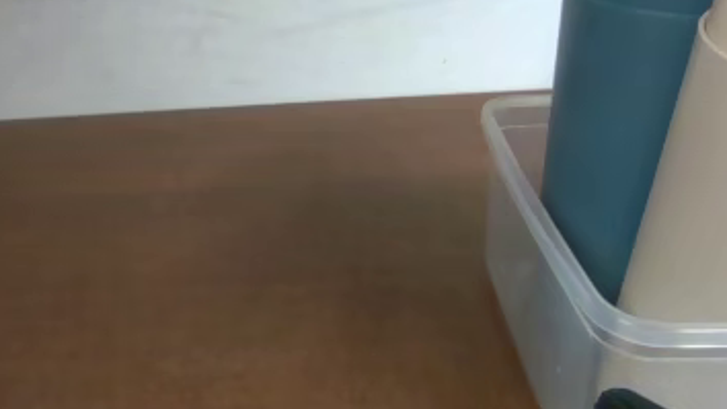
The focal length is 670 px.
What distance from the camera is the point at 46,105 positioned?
59.8cm

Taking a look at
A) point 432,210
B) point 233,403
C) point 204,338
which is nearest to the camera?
point 233,403

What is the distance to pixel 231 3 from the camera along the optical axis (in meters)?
0.570

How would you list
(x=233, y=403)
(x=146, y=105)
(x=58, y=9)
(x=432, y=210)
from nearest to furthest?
(x=233, y=403), (x=432, y=210), (x=58, y=9), (x=146, y=105)

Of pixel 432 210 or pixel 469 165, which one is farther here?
pixel 469 165

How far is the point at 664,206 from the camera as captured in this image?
25.2 cm

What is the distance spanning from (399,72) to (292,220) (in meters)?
0.234

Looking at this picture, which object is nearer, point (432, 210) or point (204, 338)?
point (204, 338)

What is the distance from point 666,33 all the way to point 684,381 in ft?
0.406

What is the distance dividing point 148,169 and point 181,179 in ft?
0.120

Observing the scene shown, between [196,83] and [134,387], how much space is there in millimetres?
352

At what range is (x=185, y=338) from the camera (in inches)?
13.81

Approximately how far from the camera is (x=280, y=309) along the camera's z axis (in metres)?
0.372

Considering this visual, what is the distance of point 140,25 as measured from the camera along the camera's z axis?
0.571 metres

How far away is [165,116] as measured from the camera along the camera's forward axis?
59.6 cm

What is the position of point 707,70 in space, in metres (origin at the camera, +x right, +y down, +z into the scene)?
(0.106, -0.042, 0.221)

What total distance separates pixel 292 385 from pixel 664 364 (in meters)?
0.168

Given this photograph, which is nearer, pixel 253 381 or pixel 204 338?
pixel 253 381

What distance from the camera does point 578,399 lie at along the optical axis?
0.265m

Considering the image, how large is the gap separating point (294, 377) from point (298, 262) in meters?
0.094

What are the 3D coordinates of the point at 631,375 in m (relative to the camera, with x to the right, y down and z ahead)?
(0.086, 0.055, 0.230)

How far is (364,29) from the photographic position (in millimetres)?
598

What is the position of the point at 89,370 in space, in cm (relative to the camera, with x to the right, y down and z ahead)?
(-14.1, 8.6, 32.8)
